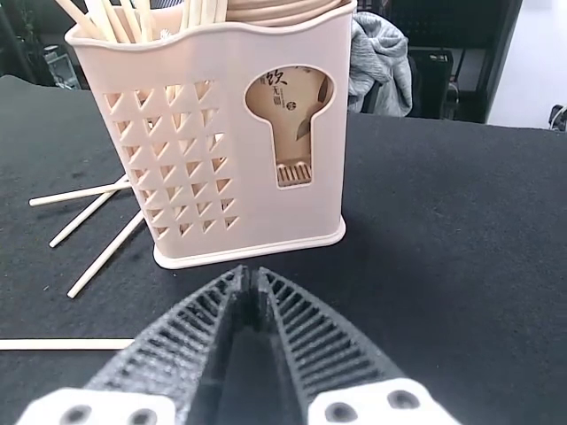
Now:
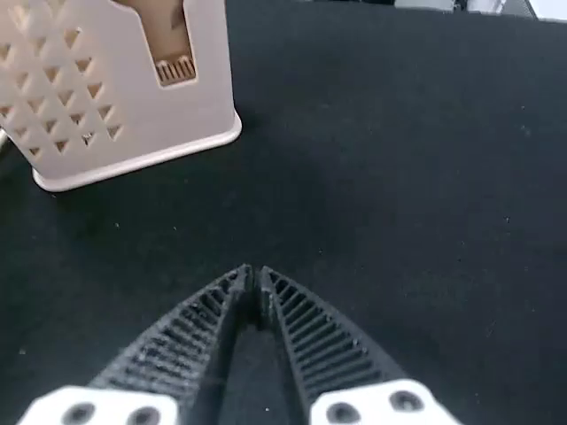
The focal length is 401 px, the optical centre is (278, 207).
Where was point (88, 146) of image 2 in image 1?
[205, 232]
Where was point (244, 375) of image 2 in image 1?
out of view
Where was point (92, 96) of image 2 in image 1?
[219, 189]
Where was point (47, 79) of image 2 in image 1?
[186, 171]
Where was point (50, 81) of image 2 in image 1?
[188, 174]
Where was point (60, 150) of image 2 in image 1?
[182, 232]
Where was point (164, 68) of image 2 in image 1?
[281, 170]
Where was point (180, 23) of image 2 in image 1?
[305, 134]
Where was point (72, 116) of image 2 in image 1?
[198, 204]
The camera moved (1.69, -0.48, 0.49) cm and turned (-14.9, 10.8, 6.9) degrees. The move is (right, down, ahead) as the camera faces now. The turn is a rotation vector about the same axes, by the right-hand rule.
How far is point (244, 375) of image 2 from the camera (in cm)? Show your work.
Match in image 1: out of view, so can't triangulate
Depth by eye ≈ 20.9 cm
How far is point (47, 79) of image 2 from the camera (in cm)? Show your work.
Match in image 1: (186, 171)
Lens distortion: small
With the camera's turn undone = (186, 171) rotated by (14.9, -10.8, -6.9) degrees = (82, 73)
Parallax in x = 82 − 47 = 35 px
Pixels from centre = 82 − 278 = -196 px
Depth = (focal length × move right − pixels from centre × move ahead) / parallax = (401 × 1.69 − (-196) × 0.49) / 35 = (677.69 − (-96.04)) / 35 = 773.73 / 35 = 22.1 cm
